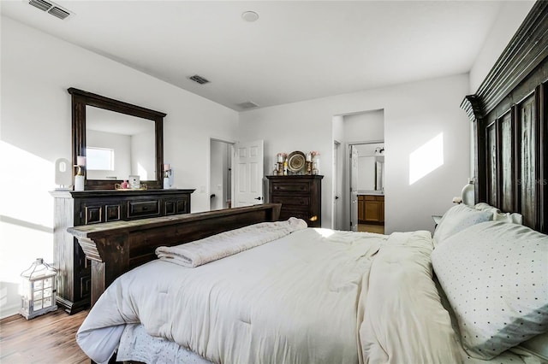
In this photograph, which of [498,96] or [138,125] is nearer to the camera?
[498,96]

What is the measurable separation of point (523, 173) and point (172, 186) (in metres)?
4.08

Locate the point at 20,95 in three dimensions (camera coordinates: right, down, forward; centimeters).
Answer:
(-254, -87, 261)

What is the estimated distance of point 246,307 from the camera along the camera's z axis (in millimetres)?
1132

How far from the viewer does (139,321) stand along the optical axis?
1470mm

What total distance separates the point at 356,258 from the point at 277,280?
65 cm

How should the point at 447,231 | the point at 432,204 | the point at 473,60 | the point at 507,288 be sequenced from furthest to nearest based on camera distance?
the point at 432,204, the point at 473,60, the point at 447,231, the point at 507,288

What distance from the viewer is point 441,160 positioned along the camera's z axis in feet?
12.9

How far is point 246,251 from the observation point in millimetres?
1845

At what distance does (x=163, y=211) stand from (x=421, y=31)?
12.3ft

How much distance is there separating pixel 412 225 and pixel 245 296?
374 cm

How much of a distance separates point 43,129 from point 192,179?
2.13 metres

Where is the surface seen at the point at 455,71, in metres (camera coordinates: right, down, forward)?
(2.59, -1.58, 3.70)

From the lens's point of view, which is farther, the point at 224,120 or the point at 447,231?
the point at 224,120

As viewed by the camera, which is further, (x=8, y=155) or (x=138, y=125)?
(x=138, y=125)

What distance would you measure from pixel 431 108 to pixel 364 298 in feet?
12.8

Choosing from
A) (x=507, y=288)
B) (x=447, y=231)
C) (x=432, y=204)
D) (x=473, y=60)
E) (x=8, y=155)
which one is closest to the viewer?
(x=507, y=288)

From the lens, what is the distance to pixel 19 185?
2.56 m

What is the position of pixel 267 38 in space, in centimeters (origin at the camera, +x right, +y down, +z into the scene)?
(-7, -157, 285)

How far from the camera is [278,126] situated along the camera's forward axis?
535cm

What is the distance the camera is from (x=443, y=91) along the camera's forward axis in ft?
12.9

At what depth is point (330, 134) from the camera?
484 cm

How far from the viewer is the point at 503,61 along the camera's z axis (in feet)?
6.05
